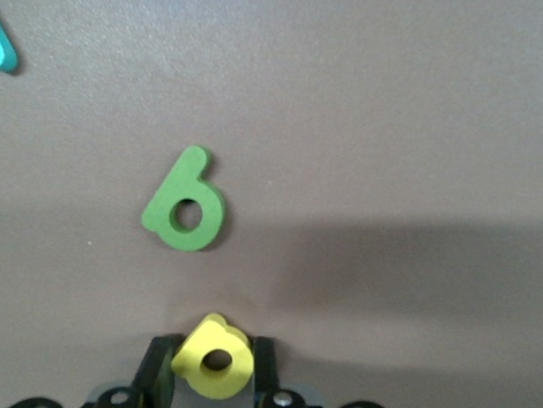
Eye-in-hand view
Could you work out the distance between the surface at (139, 362) and the surface at (517, 331) in centimeters? Leave out the unit.
=> 13.2
How much distance separates the camera from the surface at (517, 331) in centimeters? Leave out the unit.
=> 15.3
Distance from camera to the surface at (449, 128): does it exceed 30 centimeters? Return a boolean.
=> false
How far away does the surface at (381, 289) sit from the point where this was shot in centimeters? Leave out the unit.
=> 15.4
How far does the surface at (139, 362) lie from the point of view of this shot in centimeters? Leave out the unit.
=> 16.1
Where along the depth axis is the surface at (104, 179), counting from the camera in centimeters? Leave out the unit.
=> 15.3
